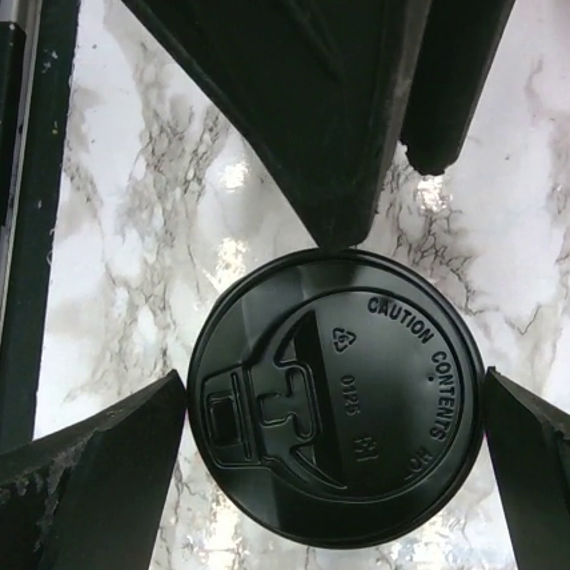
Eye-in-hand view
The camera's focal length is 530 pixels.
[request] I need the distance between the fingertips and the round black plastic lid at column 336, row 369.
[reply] 7 mm
